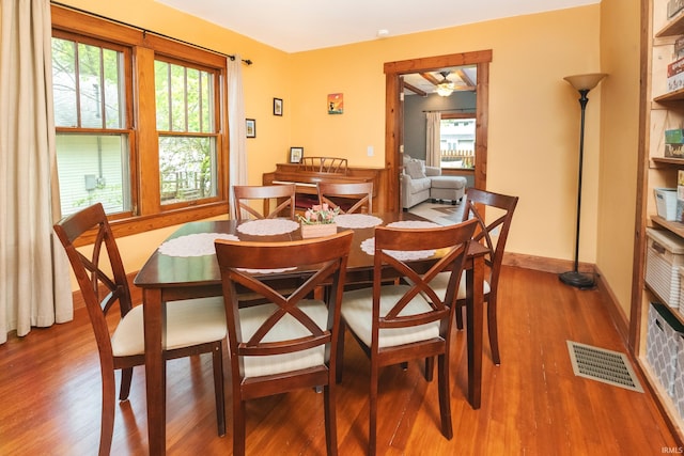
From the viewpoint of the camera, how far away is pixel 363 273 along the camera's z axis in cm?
166

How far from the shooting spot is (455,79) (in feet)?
25.5

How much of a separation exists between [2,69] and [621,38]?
13.1ft

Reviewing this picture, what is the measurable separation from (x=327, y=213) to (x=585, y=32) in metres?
3.19

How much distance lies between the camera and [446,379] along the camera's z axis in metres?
1.67

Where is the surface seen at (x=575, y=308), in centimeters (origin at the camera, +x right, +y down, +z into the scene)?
(174, 60, 306)

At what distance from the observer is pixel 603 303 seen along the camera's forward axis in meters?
3.13

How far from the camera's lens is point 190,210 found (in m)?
4.02

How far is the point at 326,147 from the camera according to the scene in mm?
5129

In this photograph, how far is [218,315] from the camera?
1.74 meters

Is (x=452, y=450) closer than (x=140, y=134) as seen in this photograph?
Yes

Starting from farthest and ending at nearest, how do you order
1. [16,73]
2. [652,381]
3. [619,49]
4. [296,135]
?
[296,135] → [619,49] → [16,73] → [652,381]

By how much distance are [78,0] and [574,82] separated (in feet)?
12.6

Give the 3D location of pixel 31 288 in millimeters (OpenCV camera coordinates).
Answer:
(-1989, 390, 2641)

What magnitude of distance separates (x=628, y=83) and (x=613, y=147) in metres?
0.56

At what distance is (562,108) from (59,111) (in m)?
4.15

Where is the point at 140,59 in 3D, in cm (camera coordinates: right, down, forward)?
(-167, -140, 342)

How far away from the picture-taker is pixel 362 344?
5.42 feet

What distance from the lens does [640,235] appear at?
2139 mm

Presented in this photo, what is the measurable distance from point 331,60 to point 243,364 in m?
4.31

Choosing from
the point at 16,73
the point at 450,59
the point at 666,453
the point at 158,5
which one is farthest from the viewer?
the point at 450,59

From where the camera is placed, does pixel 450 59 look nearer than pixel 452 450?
No

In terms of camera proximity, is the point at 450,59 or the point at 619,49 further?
the point at 450,59
